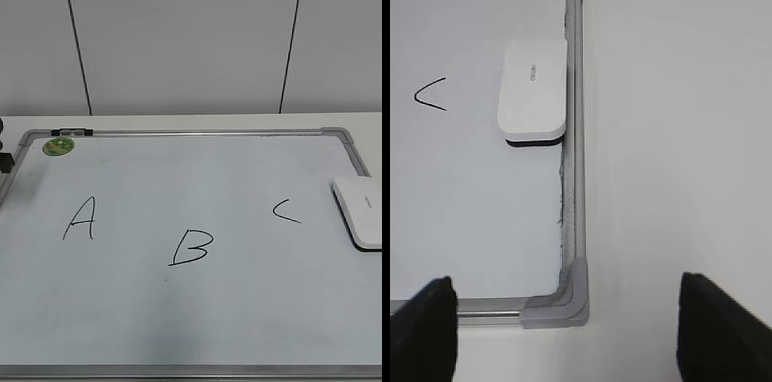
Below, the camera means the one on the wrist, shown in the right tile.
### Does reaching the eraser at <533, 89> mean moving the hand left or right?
I'm going with left.

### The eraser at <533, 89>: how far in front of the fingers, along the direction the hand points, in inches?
Close to 13 in.

